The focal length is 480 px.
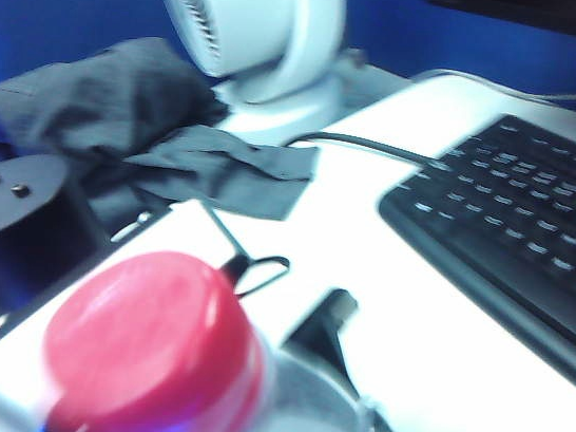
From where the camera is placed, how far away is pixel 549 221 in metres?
0.335

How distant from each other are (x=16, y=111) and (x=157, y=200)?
0.150 m

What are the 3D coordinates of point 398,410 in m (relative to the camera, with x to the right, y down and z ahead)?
(0.067, 0.118, 0.289)

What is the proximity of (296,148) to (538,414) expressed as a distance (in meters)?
0.333

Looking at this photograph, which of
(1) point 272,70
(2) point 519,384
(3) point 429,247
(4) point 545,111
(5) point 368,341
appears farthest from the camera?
(1) point 272,70

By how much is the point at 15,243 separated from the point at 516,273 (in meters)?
0.289

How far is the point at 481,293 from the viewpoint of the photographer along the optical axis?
0.326m

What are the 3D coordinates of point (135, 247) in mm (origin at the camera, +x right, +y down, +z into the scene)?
(-45, 9, 141)

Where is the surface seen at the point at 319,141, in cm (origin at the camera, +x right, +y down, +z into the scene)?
(3.4, -8.3, 53.2)

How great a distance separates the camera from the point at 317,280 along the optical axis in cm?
37.9

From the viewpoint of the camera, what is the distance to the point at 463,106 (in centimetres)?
52.7

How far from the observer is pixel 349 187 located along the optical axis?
45.9cm

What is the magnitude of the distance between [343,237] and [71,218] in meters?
0.263

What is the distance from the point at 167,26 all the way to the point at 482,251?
51.7 cm

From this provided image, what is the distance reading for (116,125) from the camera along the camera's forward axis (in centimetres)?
48.5

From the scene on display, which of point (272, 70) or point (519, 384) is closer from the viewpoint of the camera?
point (519, 384)

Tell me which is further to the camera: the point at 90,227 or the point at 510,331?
the point at 510,331

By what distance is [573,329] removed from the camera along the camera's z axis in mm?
280

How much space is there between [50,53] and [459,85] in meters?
0.495

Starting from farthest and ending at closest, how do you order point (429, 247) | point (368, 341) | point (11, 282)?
point (429, 247) > point (368, 341) > point (11, 282)

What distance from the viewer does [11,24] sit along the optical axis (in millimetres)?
562

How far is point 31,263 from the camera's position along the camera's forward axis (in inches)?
6.86

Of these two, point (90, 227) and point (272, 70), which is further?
point (272, 70)
